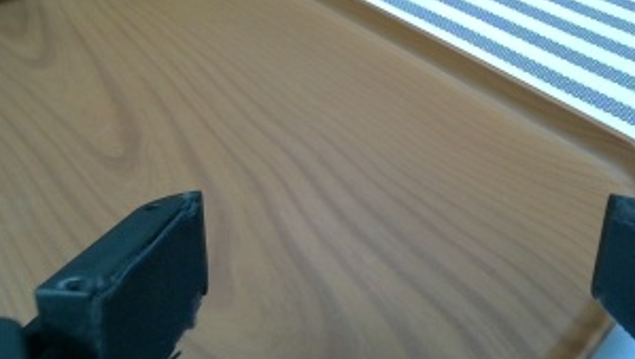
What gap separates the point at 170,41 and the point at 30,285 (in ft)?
0.472

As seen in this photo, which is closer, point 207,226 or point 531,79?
point 207,226

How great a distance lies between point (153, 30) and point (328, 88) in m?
0.113

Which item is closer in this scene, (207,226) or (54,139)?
(207,226)

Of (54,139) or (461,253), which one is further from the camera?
(54,139)

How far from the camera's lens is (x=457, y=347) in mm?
133

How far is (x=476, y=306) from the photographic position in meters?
0.141

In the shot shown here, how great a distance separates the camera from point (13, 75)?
0.807ft

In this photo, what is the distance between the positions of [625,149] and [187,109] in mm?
185

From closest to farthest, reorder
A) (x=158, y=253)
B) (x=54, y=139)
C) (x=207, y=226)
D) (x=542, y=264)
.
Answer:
(x=158, y=253)
(x=542, y=264)
(x=207, y=226)
(x=54, y=139)

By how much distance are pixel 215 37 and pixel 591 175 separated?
0.642ft

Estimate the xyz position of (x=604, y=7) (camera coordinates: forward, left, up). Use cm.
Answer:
(25.1, -16.5, 9.9)

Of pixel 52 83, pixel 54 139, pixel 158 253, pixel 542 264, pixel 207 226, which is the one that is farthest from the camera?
pixel 52 83

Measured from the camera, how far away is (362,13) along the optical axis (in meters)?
0.247

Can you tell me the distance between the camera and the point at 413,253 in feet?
0.510

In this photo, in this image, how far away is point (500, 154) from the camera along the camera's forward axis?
18.0 cm

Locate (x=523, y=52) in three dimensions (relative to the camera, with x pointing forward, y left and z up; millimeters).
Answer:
(229, -106, 66)

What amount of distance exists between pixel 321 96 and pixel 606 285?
0.151m

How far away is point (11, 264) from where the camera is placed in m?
0.170

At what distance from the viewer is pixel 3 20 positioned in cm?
28.3

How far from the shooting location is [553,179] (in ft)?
0.556

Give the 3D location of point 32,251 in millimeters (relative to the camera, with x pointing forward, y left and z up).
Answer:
(173, 101, -26)

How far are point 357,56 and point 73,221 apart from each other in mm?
145
